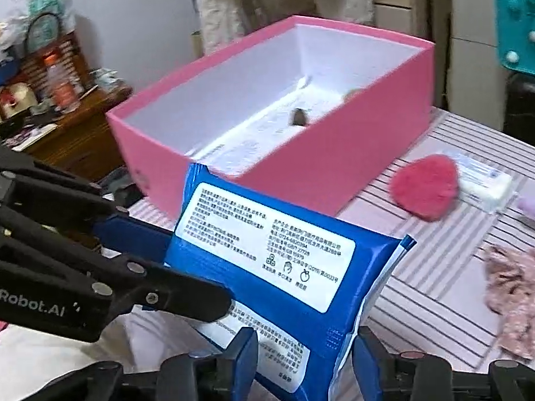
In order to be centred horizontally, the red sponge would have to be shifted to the left.
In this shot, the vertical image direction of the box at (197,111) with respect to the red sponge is up.
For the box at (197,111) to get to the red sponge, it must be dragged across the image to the right.
